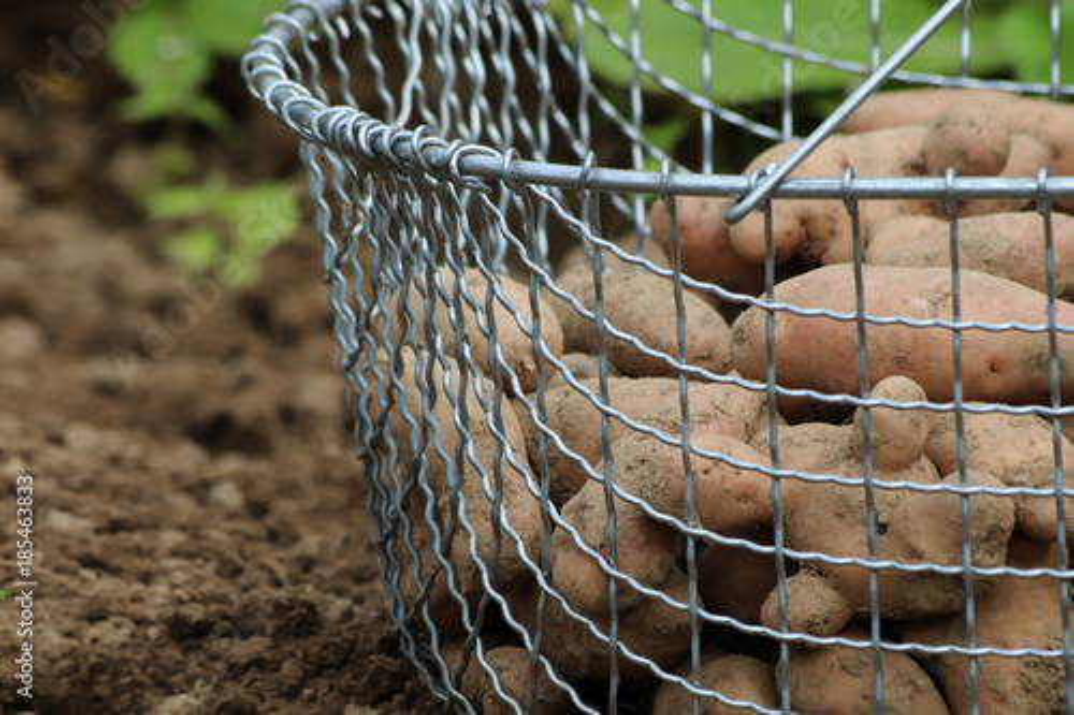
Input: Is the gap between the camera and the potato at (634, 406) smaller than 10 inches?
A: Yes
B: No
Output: B
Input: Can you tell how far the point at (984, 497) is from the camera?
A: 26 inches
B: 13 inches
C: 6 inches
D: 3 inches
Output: A
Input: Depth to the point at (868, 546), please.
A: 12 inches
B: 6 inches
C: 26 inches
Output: C
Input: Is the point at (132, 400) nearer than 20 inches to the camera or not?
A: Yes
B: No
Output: B
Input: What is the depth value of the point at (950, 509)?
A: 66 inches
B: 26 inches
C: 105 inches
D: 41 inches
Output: B
